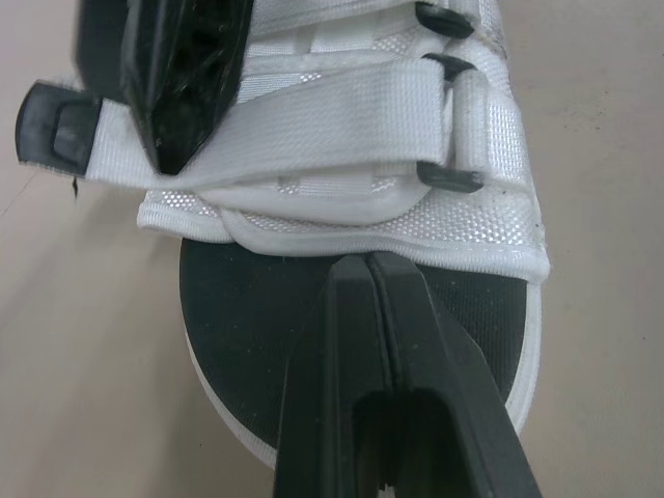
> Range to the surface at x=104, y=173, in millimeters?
about 105 mm
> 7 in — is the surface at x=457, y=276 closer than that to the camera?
yes
